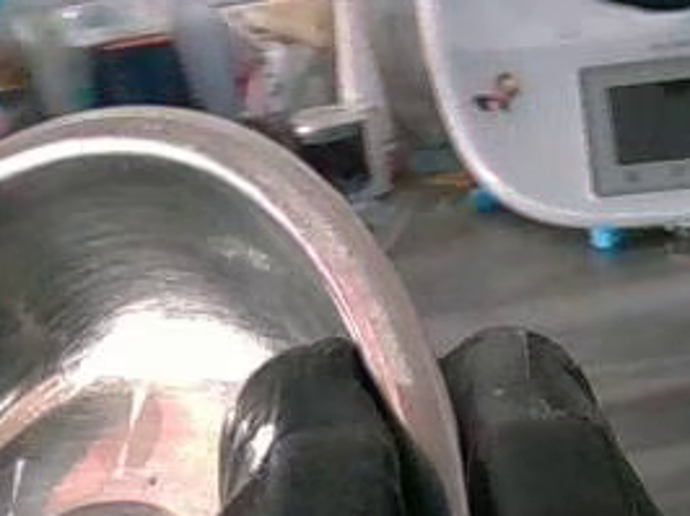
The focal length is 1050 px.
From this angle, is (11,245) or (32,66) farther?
(32,66)

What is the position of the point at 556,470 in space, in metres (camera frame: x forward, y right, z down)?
(0.072, 0.015, 0.015)

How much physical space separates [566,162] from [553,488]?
530mm

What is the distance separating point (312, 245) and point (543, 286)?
1.489 ft

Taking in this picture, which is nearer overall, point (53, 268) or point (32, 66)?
point (53, 268)

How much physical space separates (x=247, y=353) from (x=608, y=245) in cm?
46.7

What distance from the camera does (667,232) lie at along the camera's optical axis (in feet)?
1.973

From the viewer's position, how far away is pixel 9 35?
33.50 inches

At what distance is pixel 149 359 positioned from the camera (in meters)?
0.161

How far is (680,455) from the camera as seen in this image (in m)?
0.356

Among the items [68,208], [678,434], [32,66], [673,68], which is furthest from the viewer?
[32,66]

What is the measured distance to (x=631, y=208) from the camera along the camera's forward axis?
568mm

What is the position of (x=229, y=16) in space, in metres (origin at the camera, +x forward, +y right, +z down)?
(0.823, -0.090, -0.186)

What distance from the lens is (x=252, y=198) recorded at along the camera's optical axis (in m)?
0.116

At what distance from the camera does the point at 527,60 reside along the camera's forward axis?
61.6 centimetres

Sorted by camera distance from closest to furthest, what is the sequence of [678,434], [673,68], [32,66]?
[678,434]
[673,68]
[32,66]

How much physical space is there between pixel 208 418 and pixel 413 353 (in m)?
0.072

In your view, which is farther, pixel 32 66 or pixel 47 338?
pixel 32 66

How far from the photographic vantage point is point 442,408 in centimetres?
8.3

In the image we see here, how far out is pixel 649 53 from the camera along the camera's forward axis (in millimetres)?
603

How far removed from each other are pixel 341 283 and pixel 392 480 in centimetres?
3.0

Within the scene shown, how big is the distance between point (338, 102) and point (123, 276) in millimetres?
674

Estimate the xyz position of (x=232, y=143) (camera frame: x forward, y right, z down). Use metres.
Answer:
(0.122, -0.013, -0.013)
